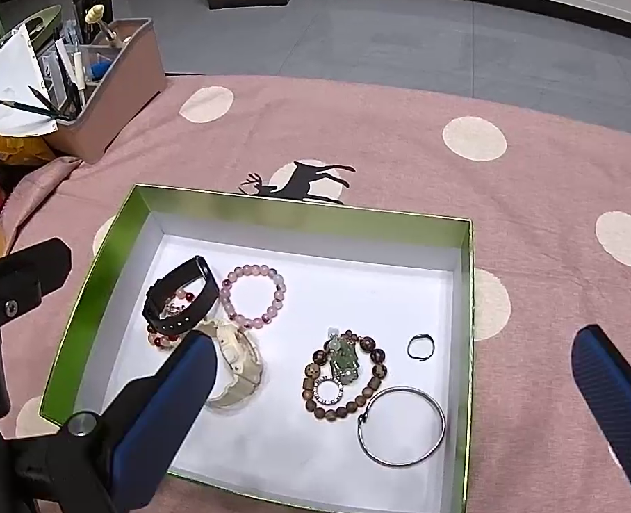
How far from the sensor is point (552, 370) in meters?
0.294

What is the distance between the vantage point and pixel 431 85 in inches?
46.87

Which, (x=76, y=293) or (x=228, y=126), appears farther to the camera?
(x=228, y=126)

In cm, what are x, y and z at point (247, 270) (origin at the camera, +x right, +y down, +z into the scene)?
(-5.9, 1.2, 36.5)

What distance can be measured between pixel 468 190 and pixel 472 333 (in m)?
0.198

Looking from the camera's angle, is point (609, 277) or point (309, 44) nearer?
point (609, 277)

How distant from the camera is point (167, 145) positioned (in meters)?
0.472

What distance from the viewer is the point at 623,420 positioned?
0.232 ft

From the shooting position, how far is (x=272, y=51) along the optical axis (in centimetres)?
135.9

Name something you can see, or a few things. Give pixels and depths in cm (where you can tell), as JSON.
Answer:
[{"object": "small black ring", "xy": [420, 345]}, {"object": "cream watch", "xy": [235, 370], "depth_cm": 28.8}, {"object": "silver bangle", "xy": [402, 426]}, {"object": "green-rimmed box", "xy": [297, 210], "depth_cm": 32.0}, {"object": "pink bead bracelet", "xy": [254, 296]}, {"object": "black band", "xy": [180, 294]}]

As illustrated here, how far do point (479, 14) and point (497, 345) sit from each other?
160.6 centimetres

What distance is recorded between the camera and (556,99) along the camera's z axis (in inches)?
44.73

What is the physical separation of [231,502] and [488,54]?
4.881 feet

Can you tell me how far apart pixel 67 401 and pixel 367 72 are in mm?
1241

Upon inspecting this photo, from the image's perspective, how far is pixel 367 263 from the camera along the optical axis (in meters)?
0.363

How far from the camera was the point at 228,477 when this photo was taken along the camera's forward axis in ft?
0.920

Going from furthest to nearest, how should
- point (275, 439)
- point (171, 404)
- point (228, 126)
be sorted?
point (228, 126), point (275, 439), point (171, 404)

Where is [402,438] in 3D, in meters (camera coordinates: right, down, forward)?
(0.057, 0.132, 0.283)
